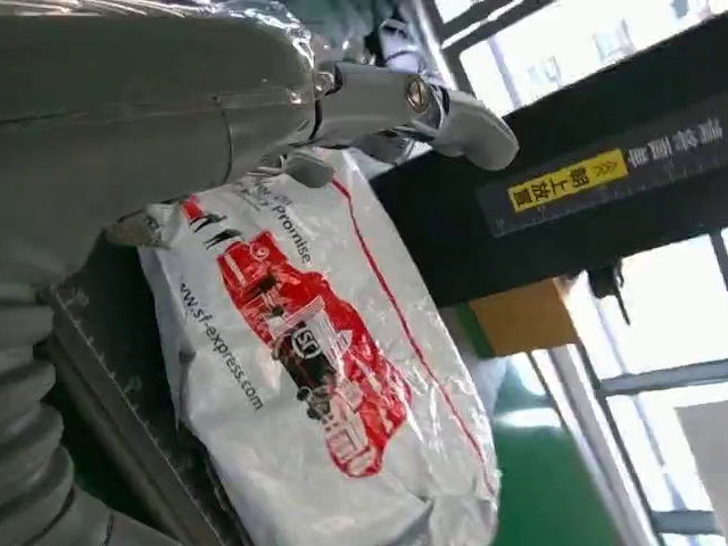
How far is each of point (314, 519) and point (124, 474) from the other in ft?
0.304

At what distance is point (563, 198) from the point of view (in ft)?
1.183

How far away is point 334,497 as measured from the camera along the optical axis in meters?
0.252

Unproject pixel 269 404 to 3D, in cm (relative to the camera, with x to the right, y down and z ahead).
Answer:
(-4.5, 6.3, 23.7)

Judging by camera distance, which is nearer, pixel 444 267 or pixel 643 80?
pixel 643 80

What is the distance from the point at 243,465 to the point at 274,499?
2.5 centimetres

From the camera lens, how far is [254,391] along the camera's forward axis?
233mm

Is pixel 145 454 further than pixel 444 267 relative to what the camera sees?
No

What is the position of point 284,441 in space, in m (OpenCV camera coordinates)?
(-0.038, 0.083, 0.242)

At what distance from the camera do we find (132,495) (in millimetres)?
237

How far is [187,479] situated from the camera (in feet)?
0.819

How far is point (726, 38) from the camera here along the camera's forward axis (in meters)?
0.282

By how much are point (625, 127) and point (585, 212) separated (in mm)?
64

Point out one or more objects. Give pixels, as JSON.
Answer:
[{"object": "parcel", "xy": [328, 374]}]

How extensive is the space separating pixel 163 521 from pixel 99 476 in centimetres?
3.7

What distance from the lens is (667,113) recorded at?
30.9cm

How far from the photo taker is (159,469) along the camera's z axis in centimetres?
24.1
